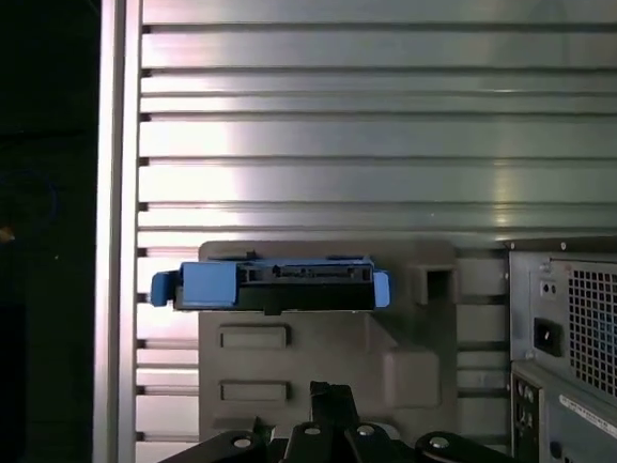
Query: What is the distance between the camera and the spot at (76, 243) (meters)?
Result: 1.154
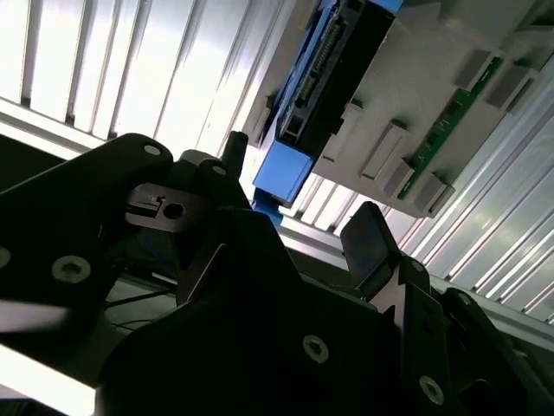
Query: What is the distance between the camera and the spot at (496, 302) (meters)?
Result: 0.418
